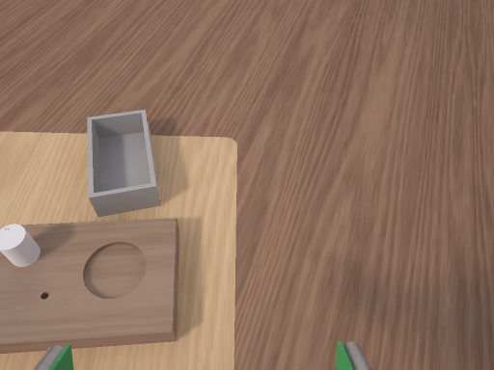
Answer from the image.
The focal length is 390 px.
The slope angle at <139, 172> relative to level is 0 degrees.
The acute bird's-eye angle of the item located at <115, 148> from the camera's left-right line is 76 degrees.
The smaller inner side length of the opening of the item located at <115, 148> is 3.8 centimetres.
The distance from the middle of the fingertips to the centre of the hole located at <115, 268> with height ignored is 10.0 centimetres.
